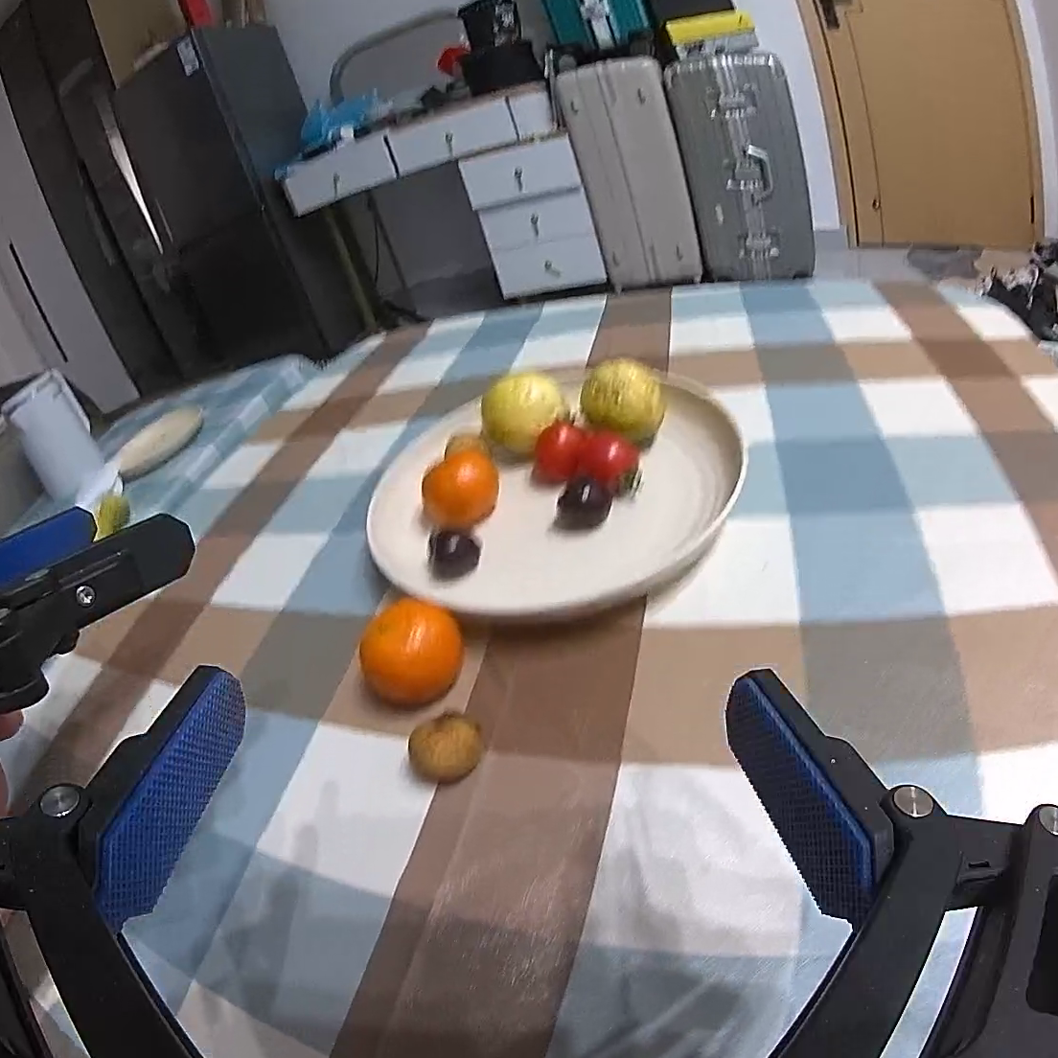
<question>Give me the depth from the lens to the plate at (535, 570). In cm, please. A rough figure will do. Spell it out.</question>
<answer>twenty-eight centimetres</answer>
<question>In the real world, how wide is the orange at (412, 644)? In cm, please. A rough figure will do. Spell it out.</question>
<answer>four centimetres</answer>
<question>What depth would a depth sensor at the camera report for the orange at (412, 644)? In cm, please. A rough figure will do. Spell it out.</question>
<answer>twenty-two centimetres</answer>
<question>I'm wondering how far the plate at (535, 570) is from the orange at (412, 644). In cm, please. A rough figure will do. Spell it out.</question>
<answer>eight centimetres</answer>
